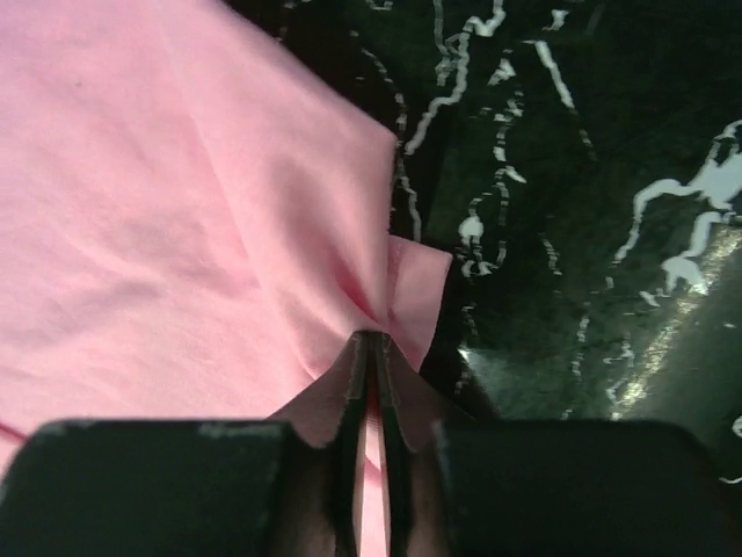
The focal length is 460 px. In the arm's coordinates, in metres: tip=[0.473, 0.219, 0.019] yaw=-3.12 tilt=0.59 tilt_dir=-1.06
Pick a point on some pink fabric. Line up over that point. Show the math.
Pink fabric: pixel (197, 246)
Going straight down, the gripper lands at: (375, 334)
Gap right in the image ≈ -0.064 m
Gap up in the image ≈ 0.027 m
Image right, in the arm's axes = (cos(yaw), sin(yaw)) = (cos(-3.12), sin(-3.12)) = (-1.000, -0.022)
Image up, in the arm's axes = (-sin(yaw), cos(yaw)) = (0.022, -1.000)
Move = gap right × image right + gap up × image up = -0.064 × (-1.000, -0.022) + 0.027 × (0.022, -1.000) = (0.065, -0.026) m
New position = tip + move = (0.473, 0.219) + (0.065, -0.026) = (0.538, 0.193) m
Length of the move = √(0.065² + (-0.026)²) = 0.070 m
Lined up already (within 0.02 m)? 0.070 ≥ 0.02, so no
